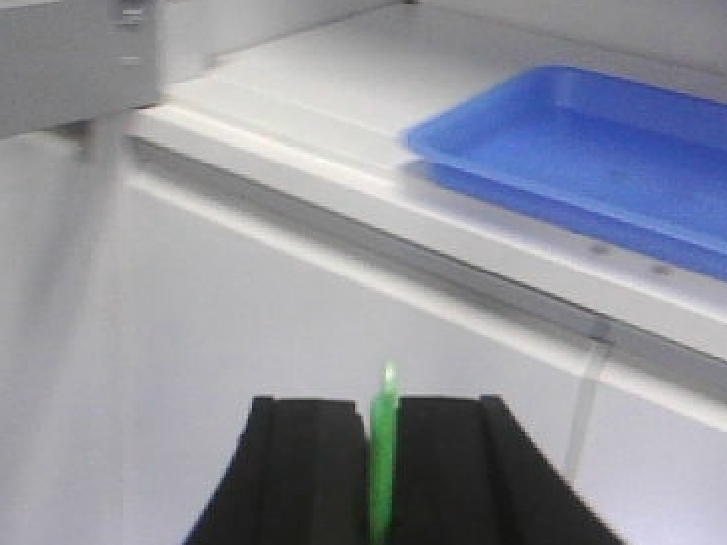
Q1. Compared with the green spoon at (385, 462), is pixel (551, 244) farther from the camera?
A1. Yes.

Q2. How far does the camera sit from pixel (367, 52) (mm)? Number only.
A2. 932

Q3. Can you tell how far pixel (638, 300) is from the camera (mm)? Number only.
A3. 575

